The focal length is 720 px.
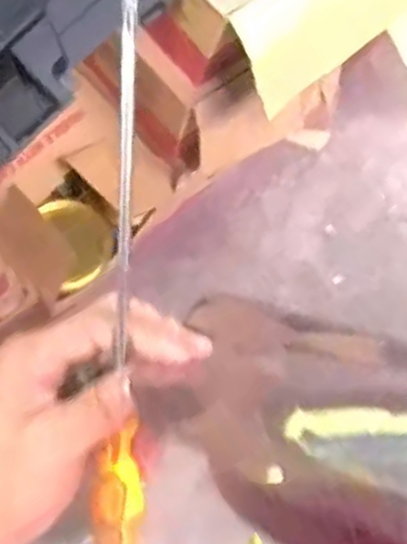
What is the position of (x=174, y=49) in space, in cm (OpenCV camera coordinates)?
(-4.1, -31.7, 100.5)

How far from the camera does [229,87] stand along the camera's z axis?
1.087m

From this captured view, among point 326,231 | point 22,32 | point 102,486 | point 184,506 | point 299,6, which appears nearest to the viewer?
point 102,486

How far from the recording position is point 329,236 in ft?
4.912

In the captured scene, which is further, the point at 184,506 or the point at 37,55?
the point at 184,506

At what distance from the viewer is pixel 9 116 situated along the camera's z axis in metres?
0.882

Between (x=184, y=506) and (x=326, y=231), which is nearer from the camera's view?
(x=184, y=506)

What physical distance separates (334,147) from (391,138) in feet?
0.449

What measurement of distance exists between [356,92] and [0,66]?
953mm

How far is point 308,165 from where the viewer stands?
59.91 inches

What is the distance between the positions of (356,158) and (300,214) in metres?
0.182

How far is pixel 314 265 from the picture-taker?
149.0cm

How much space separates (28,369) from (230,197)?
116.0cm

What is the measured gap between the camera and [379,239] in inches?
59.04

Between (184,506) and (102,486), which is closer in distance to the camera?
(102,486)

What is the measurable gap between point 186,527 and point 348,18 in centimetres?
86.8

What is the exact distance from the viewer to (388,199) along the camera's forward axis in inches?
60.60

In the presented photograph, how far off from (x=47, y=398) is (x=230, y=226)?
114.9 cm

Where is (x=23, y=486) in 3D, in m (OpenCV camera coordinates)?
(-0.083, 0.098, 0.342)

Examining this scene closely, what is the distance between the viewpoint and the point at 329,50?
3.290ft

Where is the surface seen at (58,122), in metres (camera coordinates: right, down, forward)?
(-0.255, -0.265, 1.243)

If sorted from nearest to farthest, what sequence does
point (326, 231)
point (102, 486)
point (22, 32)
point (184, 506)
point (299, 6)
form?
point (102, 486), point (22, 32), point (299, 6), point (184, 506), point (326, 231)

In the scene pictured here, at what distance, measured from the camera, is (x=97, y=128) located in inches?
49.02
